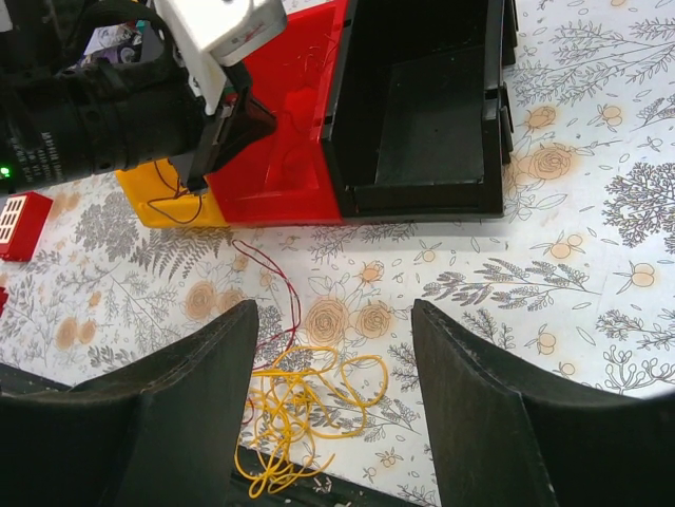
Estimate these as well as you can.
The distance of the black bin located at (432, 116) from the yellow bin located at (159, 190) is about 29.4 cm.
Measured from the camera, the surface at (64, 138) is 20.6 cm away.
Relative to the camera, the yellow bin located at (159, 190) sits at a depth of 44.8 cm.
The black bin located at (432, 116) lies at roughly 35.0 cm from the camera.
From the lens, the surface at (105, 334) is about 46.2 cm away.
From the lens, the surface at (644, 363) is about 23.4 cm away.
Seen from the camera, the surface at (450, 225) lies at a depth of 31.5 cm.
